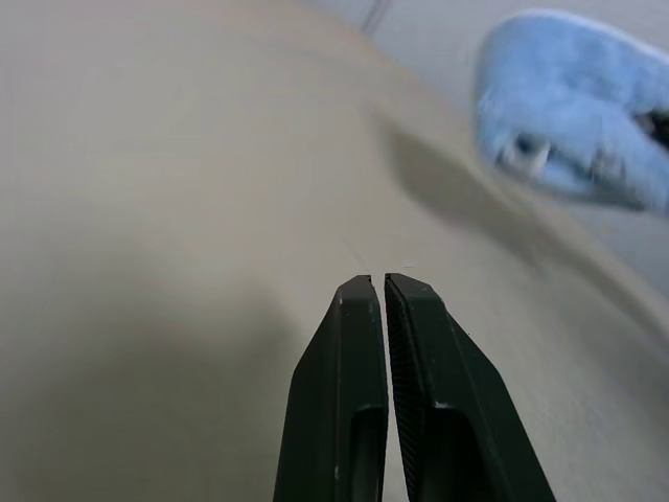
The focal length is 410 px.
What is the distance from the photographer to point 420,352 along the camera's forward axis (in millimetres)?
67

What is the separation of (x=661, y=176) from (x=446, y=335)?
0.809ft

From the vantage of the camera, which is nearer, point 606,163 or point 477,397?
point 477,397

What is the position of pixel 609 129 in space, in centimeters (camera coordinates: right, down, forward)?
(16.4, -7.4, 24.2)

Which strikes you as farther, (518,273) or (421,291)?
(518,273)

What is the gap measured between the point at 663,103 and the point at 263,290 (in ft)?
0.90

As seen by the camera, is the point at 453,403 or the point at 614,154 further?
the point at 614,154

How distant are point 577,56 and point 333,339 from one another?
277mm

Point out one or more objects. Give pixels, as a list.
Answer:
- towel [564,104]

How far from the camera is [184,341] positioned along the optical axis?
5.06 inches

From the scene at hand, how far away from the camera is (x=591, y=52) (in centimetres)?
25.7

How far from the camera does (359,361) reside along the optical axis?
0.07 meters

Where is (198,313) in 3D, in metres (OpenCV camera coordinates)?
(-0.046, 0.021, 0.139)

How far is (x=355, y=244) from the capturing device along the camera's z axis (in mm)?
225

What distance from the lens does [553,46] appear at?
0.26 metres

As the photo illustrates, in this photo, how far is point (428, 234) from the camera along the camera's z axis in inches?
11.19

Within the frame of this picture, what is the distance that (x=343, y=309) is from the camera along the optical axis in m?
0.08
